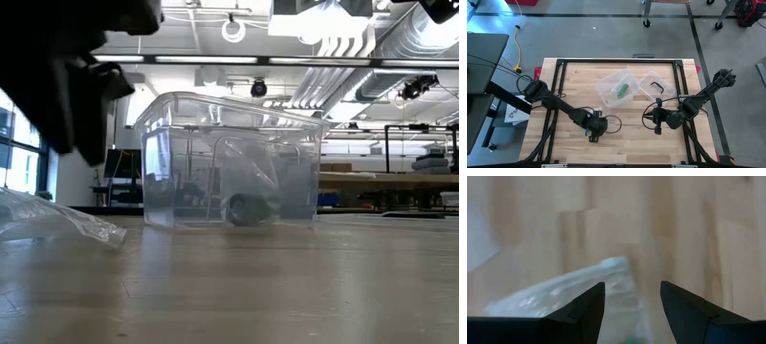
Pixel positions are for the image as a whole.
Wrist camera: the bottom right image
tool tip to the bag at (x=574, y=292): 4 inches
